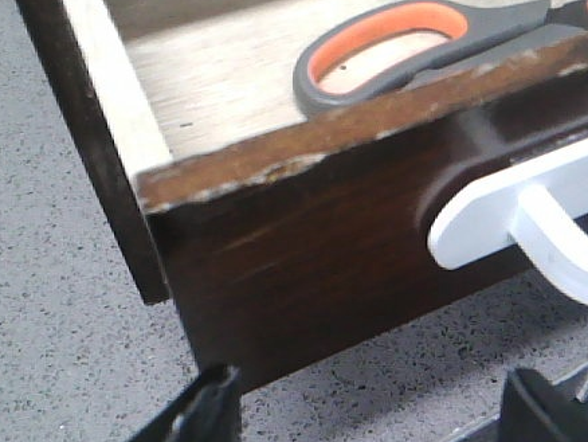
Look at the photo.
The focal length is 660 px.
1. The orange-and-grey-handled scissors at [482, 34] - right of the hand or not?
yep
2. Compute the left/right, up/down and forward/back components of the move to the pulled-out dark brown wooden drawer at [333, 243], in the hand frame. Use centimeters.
0.7 to the left / 2.1 up / 2.7 forward
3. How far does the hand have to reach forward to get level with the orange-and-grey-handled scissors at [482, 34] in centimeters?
17.6
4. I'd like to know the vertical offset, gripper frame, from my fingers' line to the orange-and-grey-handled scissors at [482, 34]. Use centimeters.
5.0 up
